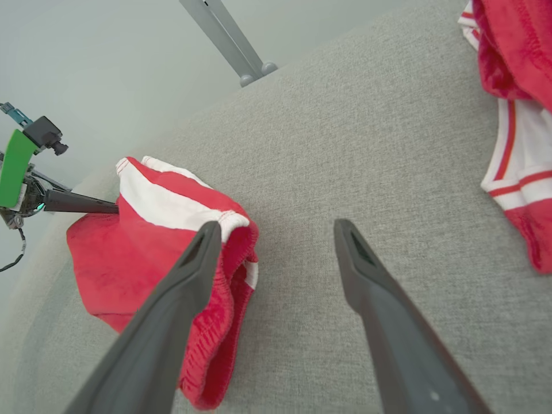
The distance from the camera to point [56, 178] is 116.8 cm.
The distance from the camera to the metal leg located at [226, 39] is 64.9 cm.
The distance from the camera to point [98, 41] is 66.8 cm.
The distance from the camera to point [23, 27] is 64.7 cm.
